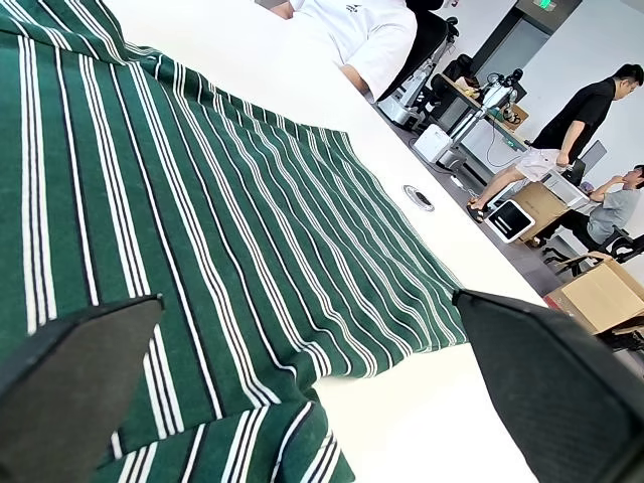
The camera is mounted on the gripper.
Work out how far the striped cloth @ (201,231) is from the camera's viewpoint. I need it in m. 0.20
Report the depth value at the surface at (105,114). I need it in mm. 216
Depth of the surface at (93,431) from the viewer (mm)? 66
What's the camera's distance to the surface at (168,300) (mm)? 153
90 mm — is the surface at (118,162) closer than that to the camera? No
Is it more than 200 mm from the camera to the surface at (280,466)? No
